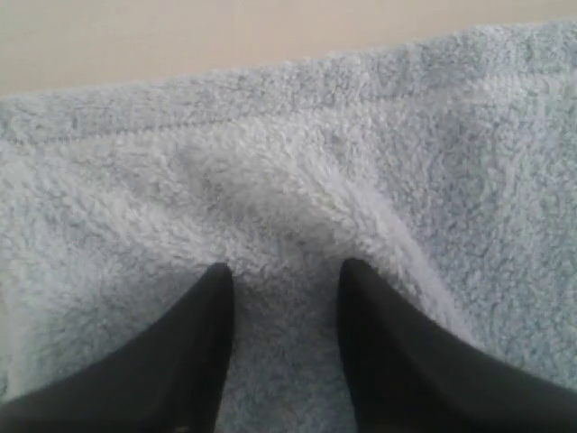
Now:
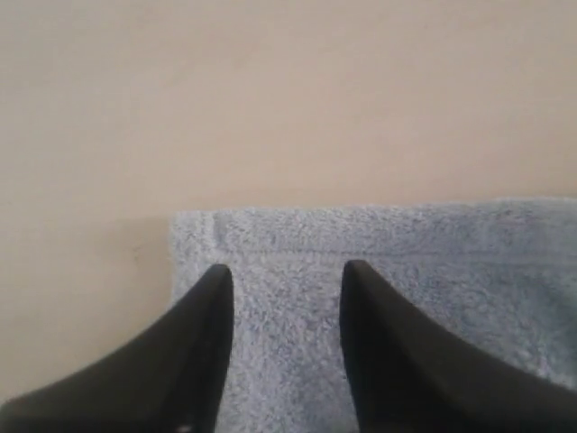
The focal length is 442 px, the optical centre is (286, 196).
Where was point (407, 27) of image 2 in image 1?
out of view
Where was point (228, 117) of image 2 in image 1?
out of view
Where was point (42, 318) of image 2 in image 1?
out of view
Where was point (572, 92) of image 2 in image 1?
out of view
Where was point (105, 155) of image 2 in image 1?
out of view
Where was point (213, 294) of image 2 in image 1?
on the gripper
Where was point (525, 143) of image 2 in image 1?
out of view
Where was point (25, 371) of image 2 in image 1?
out of view
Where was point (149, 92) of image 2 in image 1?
out of view
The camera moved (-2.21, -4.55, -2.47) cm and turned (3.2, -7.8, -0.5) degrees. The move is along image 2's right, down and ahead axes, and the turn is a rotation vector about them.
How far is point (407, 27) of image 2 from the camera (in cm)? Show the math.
Match in image 1: out of view, so can't triangulate
Depth: about 20.1 cm
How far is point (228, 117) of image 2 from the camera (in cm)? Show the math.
Match in image 1: out of view, so can't triangulate
Depth: about 20.3 cm
